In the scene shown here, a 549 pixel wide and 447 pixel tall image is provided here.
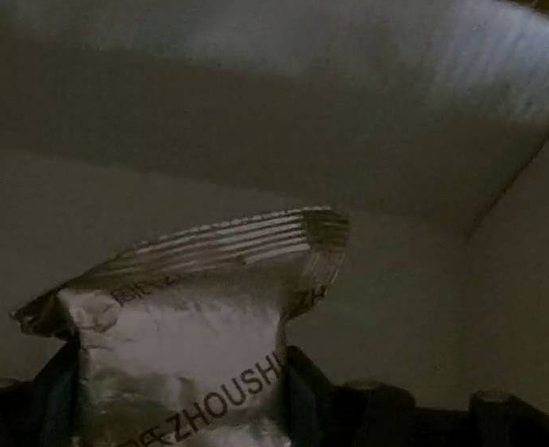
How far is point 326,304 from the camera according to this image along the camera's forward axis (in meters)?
0.207

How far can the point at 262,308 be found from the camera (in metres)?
0.131

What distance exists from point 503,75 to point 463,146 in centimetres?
3.3

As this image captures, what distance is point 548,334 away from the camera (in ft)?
0.467

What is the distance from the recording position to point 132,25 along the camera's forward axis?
0.156 m

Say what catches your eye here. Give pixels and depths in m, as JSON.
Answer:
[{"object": "silver pouch", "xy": [188, 360], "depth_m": 0.121}]

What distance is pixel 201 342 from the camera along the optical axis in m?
0.124

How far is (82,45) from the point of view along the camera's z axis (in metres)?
0.165

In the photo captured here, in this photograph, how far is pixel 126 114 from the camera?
19.3 cm

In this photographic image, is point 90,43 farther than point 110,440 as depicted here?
Yes

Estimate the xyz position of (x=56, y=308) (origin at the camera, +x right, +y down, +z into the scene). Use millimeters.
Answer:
(-48, 19, 125)

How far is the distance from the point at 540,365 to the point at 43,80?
0.564 feet

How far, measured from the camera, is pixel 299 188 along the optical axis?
0.218 meters

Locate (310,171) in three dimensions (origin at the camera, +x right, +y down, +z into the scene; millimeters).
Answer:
(13, -18, 207)

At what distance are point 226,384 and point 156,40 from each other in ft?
0.316

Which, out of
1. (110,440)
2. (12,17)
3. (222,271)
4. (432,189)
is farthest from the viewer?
(432,189)

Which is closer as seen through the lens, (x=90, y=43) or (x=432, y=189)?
(x=90, y=43)

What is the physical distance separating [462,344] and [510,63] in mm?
100
